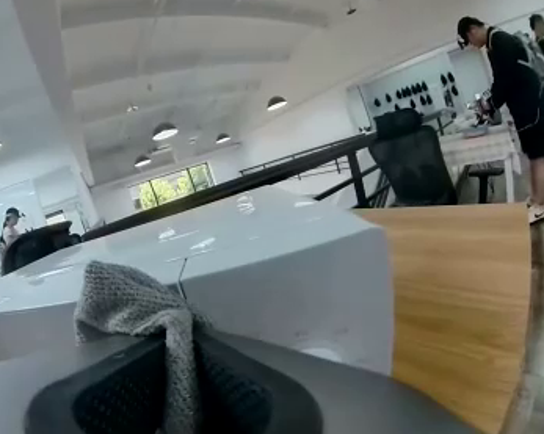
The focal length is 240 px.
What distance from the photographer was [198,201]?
923 millimetres

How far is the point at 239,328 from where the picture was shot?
97 mm

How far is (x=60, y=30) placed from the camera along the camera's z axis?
2.446ft

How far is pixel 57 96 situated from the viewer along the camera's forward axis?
1.26 metres

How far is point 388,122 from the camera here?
1.56m

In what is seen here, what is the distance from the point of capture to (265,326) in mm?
101

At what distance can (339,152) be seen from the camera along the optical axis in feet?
4.80

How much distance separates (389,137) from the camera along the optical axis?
1.57 metres

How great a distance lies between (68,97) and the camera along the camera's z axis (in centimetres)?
137.2
